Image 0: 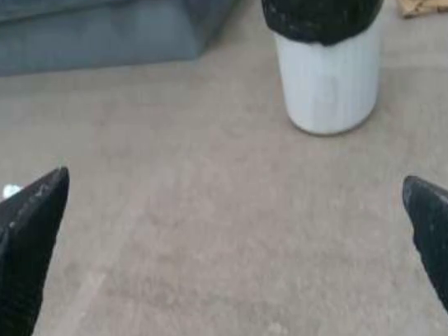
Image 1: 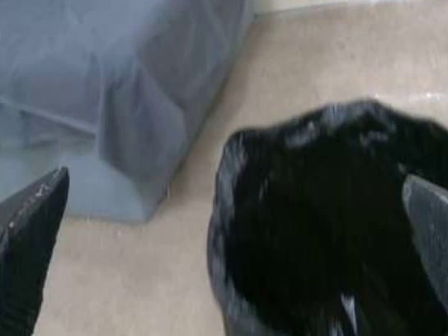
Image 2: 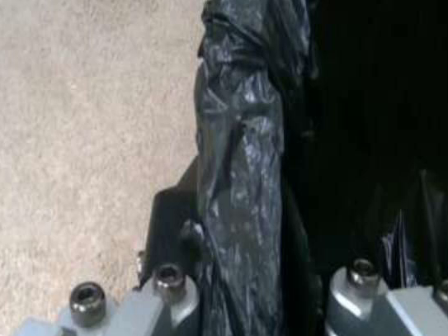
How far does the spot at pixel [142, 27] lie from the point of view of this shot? Roughly 41.3 cm
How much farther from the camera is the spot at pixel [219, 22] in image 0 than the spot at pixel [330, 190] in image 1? 91.7 cm
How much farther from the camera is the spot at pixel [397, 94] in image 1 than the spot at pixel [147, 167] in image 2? 55.0 cm
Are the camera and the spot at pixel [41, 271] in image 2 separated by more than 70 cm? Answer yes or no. No
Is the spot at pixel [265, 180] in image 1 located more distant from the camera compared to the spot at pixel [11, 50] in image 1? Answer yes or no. No
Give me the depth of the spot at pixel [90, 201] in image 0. Roughly 90.9 cm
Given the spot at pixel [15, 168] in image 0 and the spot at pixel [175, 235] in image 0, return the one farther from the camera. The spot at pixel [15, 168] in image 0
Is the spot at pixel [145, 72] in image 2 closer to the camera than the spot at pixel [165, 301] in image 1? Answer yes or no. Yes
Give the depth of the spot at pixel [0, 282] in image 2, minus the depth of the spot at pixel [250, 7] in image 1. -96.7 cm
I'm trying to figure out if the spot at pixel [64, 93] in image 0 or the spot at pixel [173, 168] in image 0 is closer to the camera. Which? The spot at pixel [173, 168] in image 0
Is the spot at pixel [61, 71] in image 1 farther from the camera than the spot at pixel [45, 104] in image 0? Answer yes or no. No
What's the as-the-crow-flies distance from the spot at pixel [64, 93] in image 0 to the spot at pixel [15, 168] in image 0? Roughly 31.6 cm
